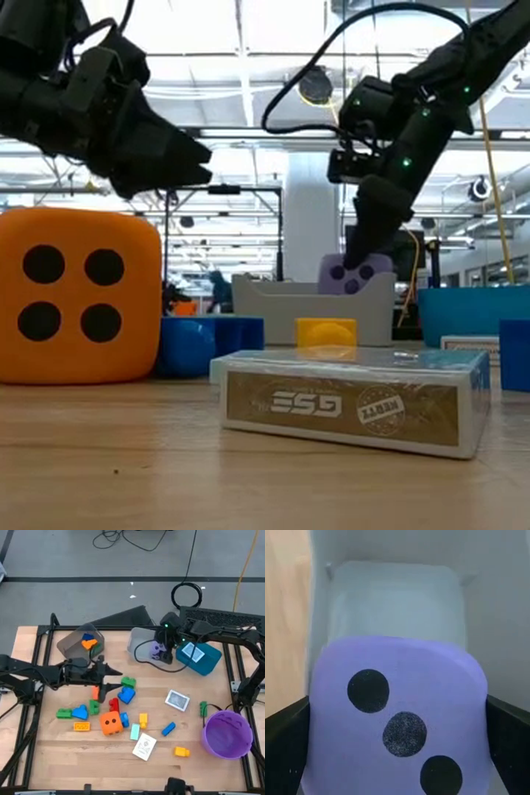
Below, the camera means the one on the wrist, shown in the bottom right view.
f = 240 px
(1) What's the distance from the claw tips to the purple dotted die near 392,722? Roughly is fine.
Solution: 13 millimeters
